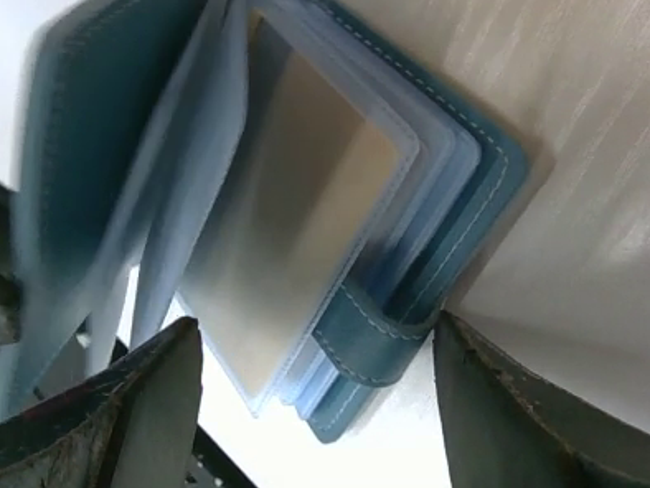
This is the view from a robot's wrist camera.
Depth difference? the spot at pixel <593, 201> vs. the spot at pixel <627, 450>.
4.5cm
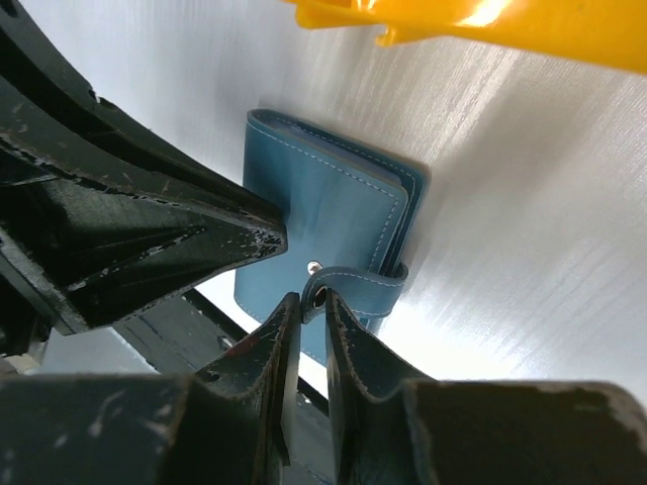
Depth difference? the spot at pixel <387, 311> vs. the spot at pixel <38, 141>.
6.6cm
